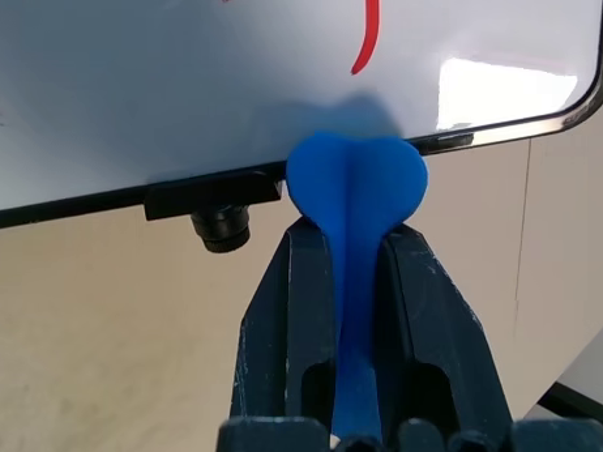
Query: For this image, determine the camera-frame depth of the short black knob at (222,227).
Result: 0.113m.
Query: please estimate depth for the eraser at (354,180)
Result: 0.103m.
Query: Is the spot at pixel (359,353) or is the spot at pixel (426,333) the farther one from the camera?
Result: The spot at pixel (359,353).
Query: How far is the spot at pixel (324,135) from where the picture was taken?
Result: 0.110m.
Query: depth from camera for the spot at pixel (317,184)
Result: 0.104m.
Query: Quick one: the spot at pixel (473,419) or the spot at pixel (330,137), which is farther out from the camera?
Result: The spot at pixel (330,137).
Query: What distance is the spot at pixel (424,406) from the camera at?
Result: 0.082m.
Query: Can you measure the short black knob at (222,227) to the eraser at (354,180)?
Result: 0.031m.
